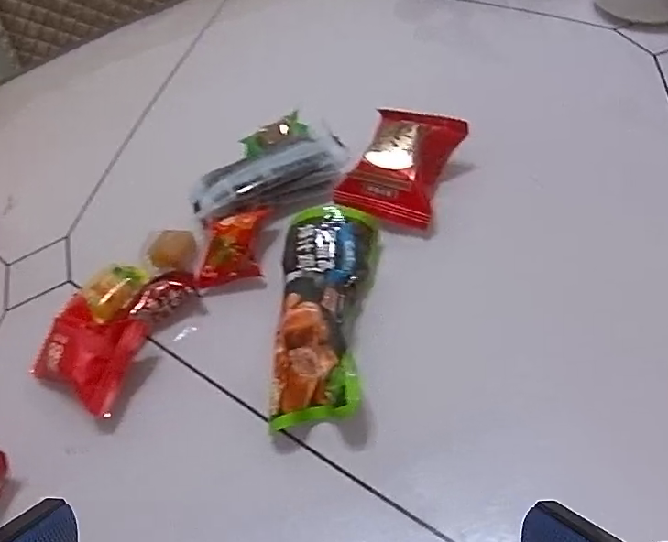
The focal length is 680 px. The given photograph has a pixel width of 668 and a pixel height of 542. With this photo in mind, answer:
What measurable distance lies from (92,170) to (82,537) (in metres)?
0.284

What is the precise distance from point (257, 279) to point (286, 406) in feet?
0.306

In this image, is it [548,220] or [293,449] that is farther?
[548,220]

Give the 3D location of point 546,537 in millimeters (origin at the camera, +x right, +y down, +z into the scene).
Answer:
(41, 50, 119)

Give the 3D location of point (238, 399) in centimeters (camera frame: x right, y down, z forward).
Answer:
(-4.2, 5.6, 29.4)

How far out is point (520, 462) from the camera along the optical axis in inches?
9.54

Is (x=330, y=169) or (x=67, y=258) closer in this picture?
(x=330, y=169)

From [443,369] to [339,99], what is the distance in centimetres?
23.3

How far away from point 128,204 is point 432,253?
202mm

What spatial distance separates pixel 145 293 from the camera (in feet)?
1.086

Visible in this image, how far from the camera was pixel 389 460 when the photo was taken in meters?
0.256

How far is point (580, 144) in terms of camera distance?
362mm

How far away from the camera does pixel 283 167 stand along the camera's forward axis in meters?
0.363

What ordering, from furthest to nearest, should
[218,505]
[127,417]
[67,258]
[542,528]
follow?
[67,258] > [127,417] > [218,505] > [542,528]

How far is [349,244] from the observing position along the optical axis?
31.5 cm

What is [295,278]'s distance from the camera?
0.983 ft

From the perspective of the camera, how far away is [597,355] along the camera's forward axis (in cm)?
26.6

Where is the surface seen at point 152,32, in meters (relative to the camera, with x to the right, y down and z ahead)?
(-0.174, -0.237, 0.627)

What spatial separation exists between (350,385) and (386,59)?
293 mm

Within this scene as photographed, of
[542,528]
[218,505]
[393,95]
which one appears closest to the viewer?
[542,528]

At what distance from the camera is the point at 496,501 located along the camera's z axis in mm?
234

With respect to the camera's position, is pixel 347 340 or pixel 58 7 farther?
pixel 58 7

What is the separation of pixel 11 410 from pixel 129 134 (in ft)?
0.794
